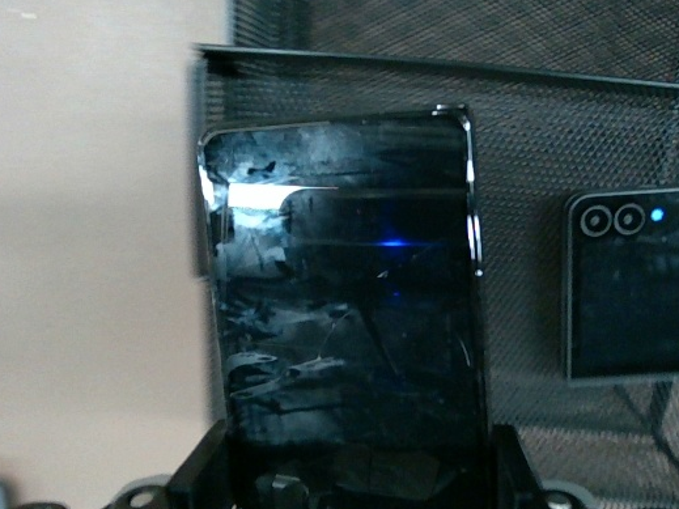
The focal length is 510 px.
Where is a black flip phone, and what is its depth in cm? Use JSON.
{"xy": [652, 255], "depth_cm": 20.4}
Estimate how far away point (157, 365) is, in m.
0.369
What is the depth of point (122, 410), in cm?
37.8
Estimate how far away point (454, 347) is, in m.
0.141
